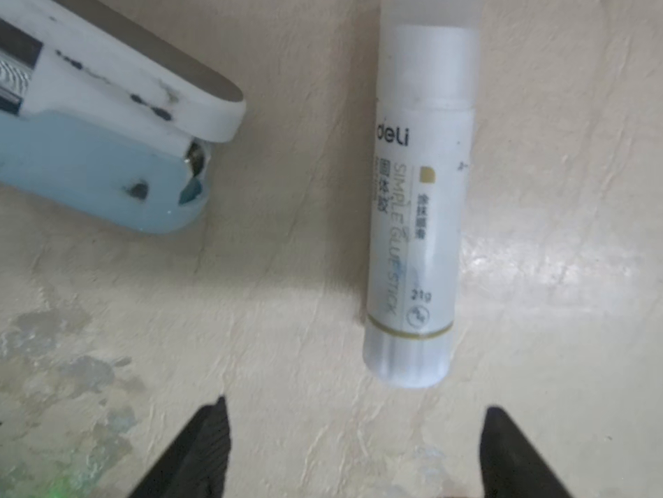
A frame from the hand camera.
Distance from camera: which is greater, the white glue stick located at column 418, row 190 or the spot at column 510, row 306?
the spot at column 510, row 306
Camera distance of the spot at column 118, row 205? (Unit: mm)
112 millimeters
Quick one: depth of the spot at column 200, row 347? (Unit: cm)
15.8 centimeters
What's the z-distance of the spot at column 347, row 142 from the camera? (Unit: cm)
13.4 centimeters
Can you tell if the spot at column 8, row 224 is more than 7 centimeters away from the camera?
yes
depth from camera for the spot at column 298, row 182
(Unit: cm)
13.8 centimeters
